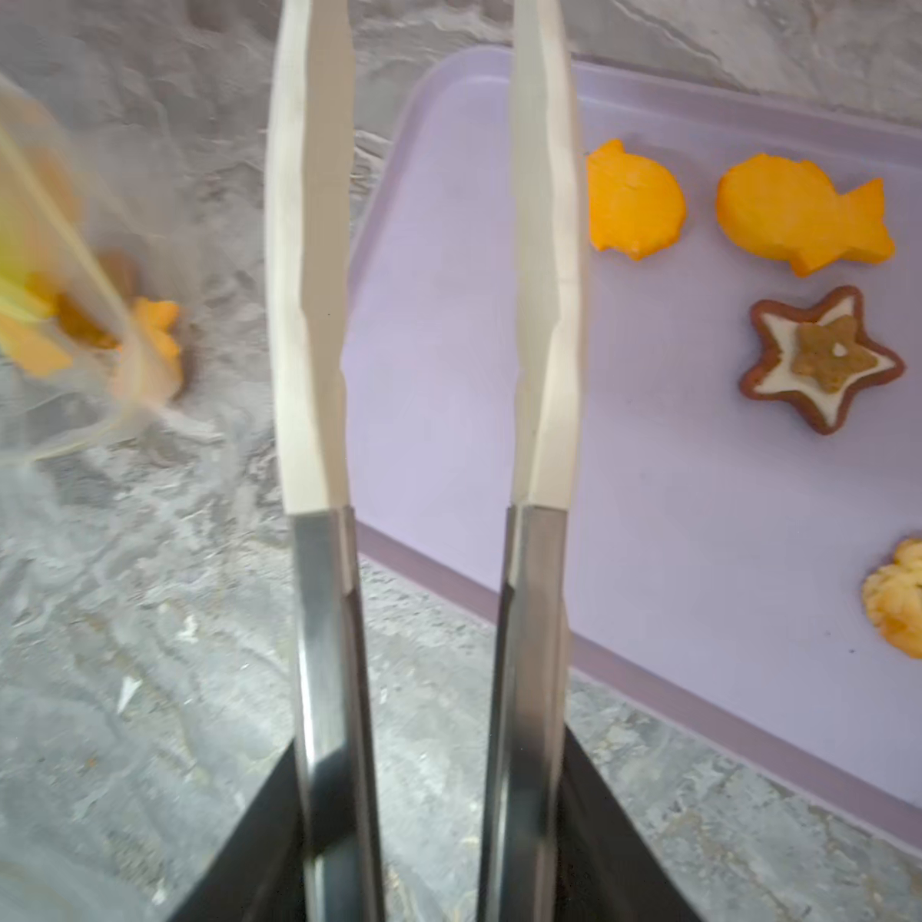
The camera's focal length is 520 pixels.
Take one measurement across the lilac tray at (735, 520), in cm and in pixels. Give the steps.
Actual size ~ 23.0 cm
Edges: (785, 781), (919, 132)
Apparent size = sqrt((919 - 785)**2 + (781 - 132)**2) = 663 px
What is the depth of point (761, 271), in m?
0.208
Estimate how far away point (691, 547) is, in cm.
20.8
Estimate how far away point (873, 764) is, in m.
0.186
